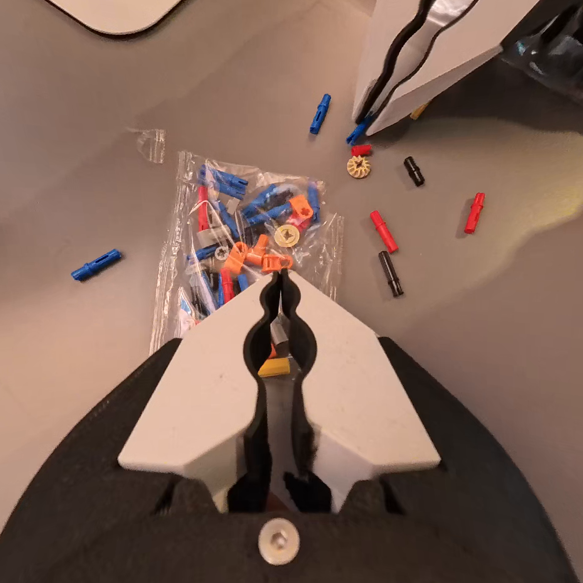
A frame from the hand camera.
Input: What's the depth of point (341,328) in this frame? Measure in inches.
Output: 3.9 in
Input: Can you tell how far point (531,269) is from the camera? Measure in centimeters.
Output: 18.2 cm
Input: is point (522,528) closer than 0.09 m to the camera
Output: yes
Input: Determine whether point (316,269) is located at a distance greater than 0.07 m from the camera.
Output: yes
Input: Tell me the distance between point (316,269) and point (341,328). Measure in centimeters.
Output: 7.8 cm
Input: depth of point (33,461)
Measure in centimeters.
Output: 14.0 cm
